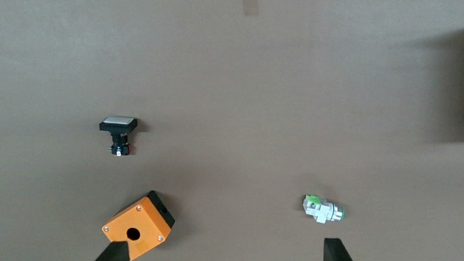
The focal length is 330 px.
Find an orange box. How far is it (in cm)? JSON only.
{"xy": [143, 224], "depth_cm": 51.0}
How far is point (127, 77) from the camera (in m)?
0.535
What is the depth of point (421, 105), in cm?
53.0
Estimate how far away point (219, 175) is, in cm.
55.9
